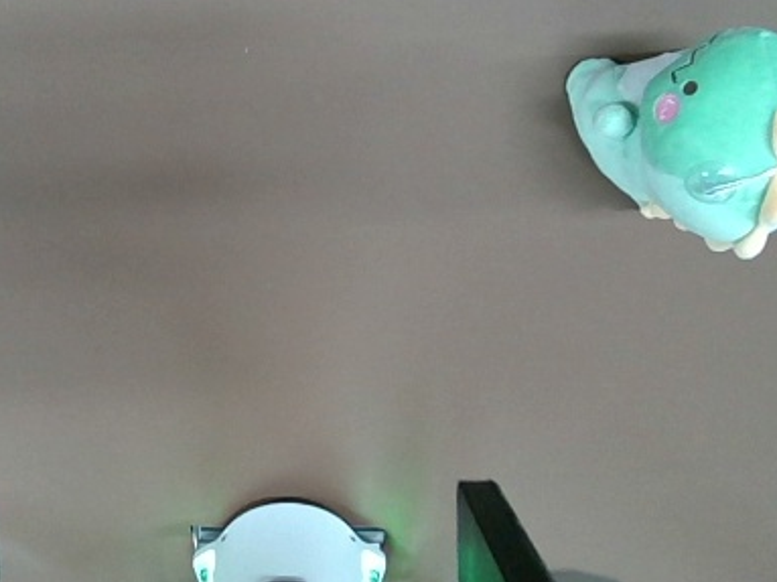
If we only count the gripper's forward direction, how far is the plush toy from the fingertips?
A: 274 mm
B: 386 mm
C: 544 mm
A: 274 mm
Please state the horizontal and vertical adjustment that aligns the gripper's axis with the plush toy.
A: 255 mm to the right and 72 mm up
B: 255 mm to the right and 72 mm down
C: 255 mm to the left and 72 mm up
D: 255 mm to the left and 72 mm down
A: 255 mm to the right and 72 mm up
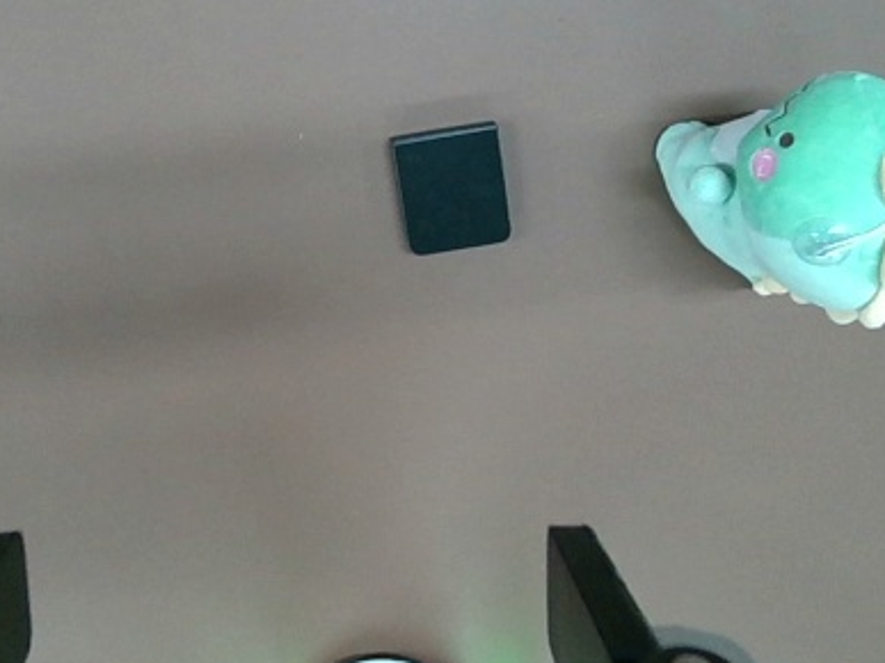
If we only count the gripper's forward direction, how far is the plush toy from the fingertips?
A: 565 mm
B: 276 mm
B: 276 mm
Please state the horizontal and vertical adjustment that aligns the gripper's axis with the plush toy.
A: 251 mm to the left and 42 mm down
B: 251 mm to the left and 42 mm up
C: 251 mm to the right and 42 mm up
D: 251 mm to the right and 42 mm down
C: 251 mm to the right and 42 mm up
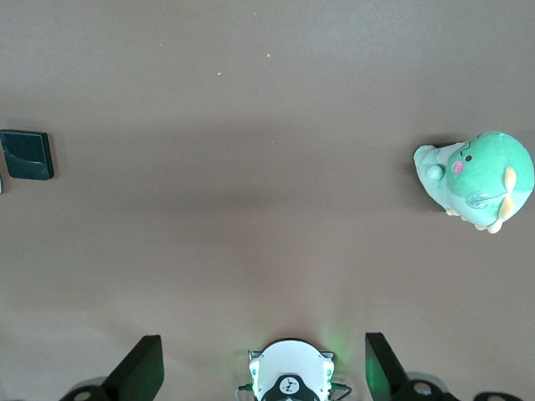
If we only count the gripper's forward direction, how far is the plush toy from the fingertips?
A: 490 mm
B: 152 mm
C: 84 mm
D: 272 mm
D: 272 mm
Please state the horizontal and vertical adjustment that aligns the gripper's axis with the plush toy.
A: 254 mm to the right and 74 mm down
B: 254 mm to the right and 74 mm up
C: 254 mm to the left and 74 mm up
D: 254 mm to the left and 74 mm down
B: 254 mm to the right and 74 mm up
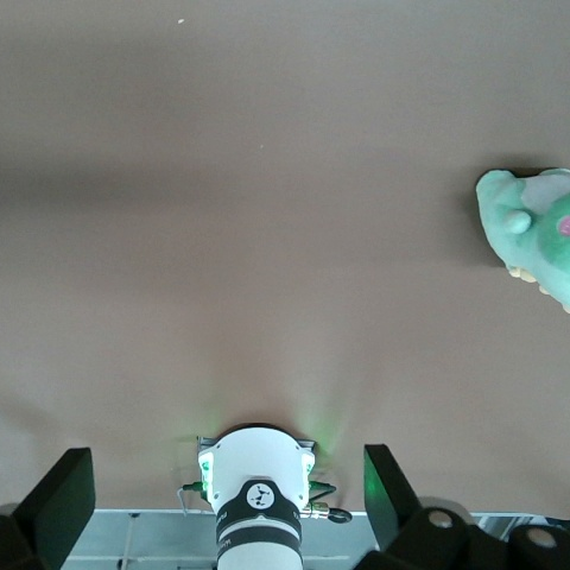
If we only count the gripper's forward direction, how far is the plush toy from the fingertips?
A: 139 mm
B: 231 mm
B: 231 mm
Please state the horizontal and vertical adjustment that aligns the gripper's axis with the plush toy.
A: 269 mm to the right and 85 mm up
B: 269 mm to the left and 85 mm up
C: 269 mm to the right and 85 mm down
D: 269 mm to the left and 85 mm down
A: 269 mm to the right and 85 mm up
